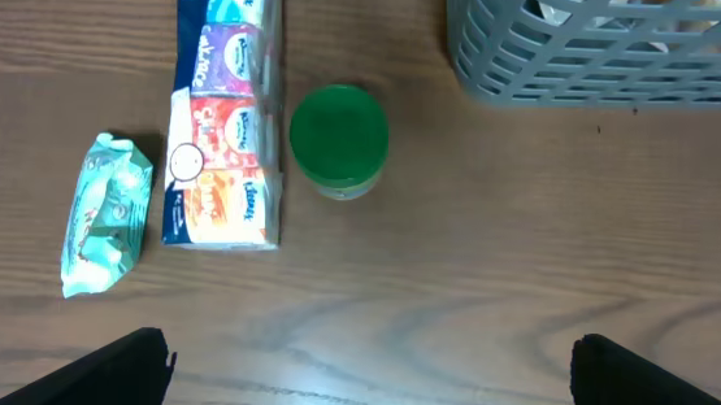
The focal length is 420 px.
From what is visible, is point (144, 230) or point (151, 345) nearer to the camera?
point (151, 345)

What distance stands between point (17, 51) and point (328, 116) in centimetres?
30.3

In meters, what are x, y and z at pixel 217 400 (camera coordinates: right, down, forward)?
(-0.112, 0.156, 0.331)

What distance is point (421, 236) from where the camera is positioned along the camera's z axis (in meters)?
0.35

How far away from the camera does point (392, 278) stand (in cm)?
34.5

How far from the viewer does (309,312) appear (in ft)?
1.12

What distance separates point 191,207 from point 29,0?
268mm

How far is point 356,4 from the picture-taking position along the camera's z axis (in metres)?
0.38

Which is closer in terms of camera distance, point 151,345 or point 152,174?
point 151,345

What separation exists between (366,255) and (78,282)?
0.21 m

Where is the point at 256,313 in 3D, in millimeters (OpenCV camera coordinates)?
(-84, 89, 341)

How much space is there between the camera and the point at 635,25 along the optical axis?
7.90 inches

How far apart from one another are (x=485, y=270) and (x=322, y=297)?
5.32 inches

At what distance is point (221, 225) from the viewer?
0.29 m

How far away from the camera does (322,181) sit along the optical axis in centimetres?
27.8

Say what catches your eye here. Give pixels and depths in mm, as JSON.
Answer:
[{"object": "pale green packet", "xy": [105, 214], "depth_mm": 313}, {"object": "green-lidded jar", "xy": [339, 135], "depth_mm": 276}, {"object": "tissue multipack", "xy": [225, 113], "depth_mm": 303}]

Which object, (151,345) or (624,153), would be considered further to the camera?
(624,153)

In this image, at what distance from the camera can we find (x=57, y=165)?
358 mm
